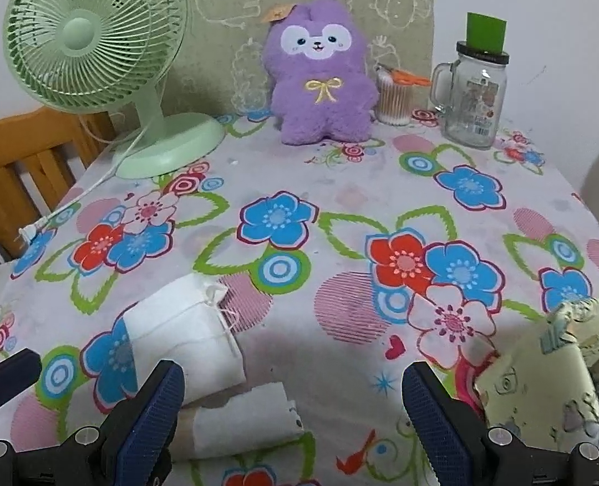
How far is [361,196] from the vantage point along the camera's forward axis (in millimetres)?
341

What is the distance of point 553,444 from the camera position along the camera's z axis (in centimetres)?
9.4

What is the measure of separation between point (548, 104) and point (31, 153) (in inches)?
39.73

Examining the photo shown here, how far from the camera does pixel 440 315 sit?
9.06 inches

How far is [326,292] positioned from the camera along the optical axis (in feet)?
0.829

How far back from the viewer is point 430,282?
0.253 metres

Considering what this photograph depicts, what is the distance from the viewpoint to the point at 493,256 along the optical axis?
0.270 metres

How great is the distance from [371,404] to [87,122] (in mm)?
597

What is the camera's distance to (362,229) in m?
0.302

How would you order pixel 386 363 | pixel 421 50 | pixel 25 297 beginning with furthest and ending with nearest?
pixel 421 50
pixel 25 297
pixel 386 363

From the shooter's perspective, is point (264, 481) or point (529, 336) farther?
point (264, 481)

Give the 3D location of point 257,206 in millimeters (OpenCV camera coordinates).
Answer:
(-42, -37, 339)

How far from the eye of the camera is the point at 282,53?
395mm

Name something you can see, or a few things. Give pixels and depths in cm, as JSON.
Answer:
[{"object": "folded cloth", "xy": [184, 335], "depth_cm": 20.1}, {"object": "roll", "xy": [240, 424], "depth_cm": 17.0}]

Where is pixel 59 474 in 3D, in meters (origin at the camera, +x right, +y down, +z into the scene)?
(-0.054, 0.050, 0.048)

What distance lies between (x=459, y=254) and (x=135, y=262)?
29.1cm

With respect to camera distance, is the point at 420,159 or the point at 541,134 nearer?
the point at 420,159

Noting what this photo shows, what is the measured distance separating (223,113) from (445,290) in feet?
1.515
